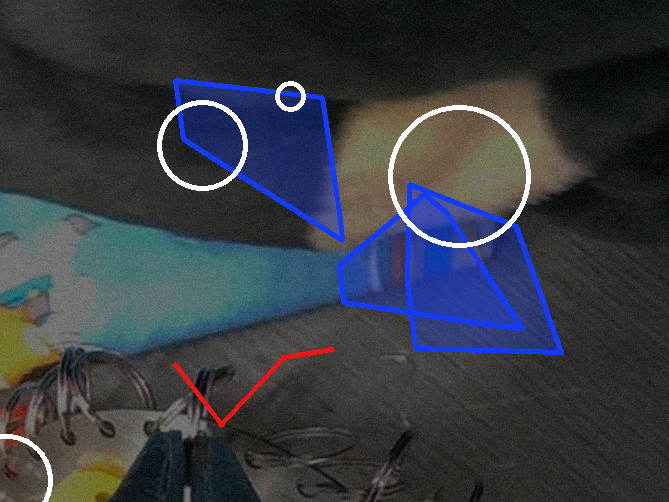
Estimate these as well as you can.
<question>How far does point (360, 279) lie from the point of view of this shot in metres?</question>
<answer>0.209 m.</answer>
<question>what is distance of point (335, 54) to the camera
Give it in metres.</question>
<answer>0.081 m.</answer>
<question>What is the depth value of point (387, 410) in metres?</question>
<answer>0.216 m.</answer>
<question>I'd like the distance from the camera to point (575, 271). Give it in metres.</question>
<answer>0.217 m.</answer>
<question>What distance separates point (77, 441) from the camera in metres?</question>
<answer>0.202 m.</answer>
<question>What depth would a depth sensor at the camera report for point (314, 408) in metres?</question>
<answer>0.218 m.</answer>
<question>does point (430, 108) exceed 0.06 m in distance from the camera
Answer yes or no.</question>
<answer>Yes.</answer>
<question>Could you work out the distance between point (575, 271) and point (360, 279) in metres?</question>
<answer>0.054 m.</answer>
